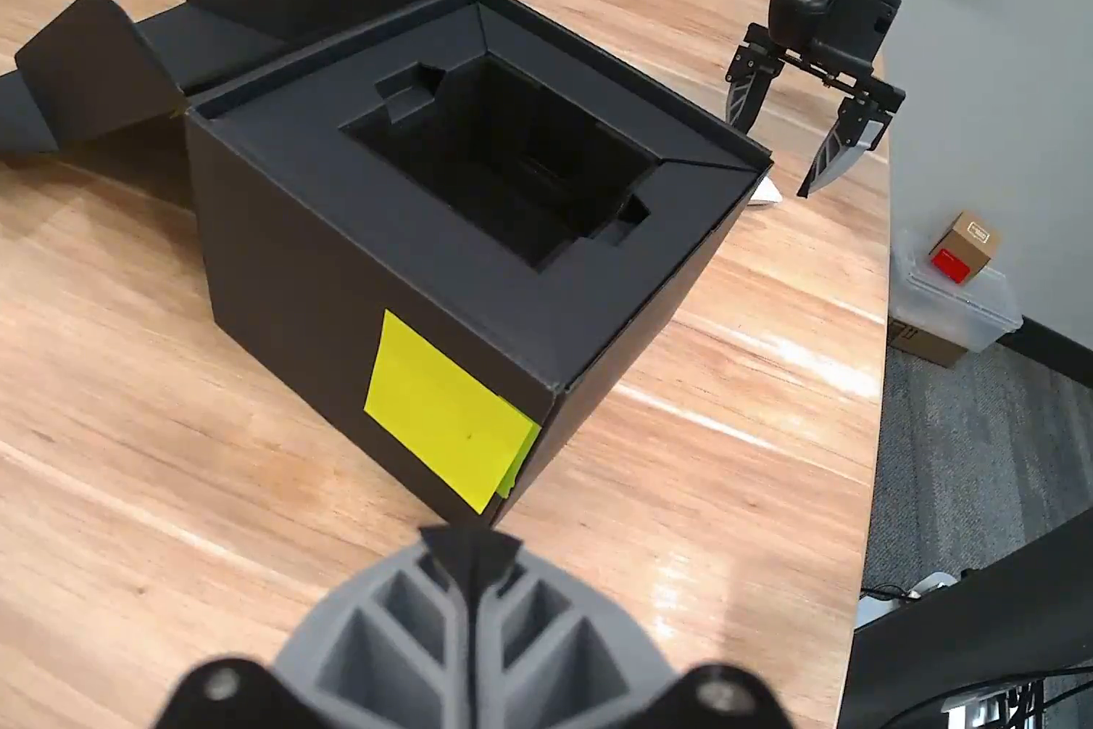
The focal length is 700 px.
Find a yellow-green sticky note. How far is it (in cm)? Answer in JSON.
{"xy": [456, 427], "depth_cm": 31.6}
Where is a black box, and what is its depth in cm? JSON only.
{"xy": [470, 137], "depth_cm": 43.3}
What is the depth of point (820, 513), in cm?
43.1
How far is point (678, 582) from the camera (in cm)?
38.6
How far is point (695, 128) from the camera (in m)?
0.391
